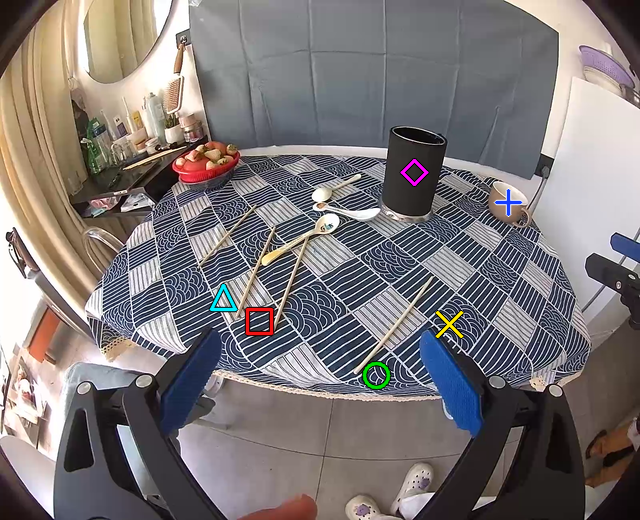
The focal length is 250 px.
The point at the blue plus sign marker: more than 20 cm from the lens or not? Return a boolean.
true
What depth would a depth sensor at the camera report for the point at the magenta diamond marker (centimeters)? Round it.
38
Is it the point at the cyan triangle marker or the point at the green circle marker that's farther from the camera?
point at the cyan triangle marker
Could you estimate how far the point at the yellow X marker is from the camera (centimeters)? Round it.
30
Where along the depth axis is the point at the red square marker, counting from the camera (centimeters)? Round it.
31
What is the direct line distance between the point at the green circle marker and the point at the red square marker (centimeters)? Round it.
16
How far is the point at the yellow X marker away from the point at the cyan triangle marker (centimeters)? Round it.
32
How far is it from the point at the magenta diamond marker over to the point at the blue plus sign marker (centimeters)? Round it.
25
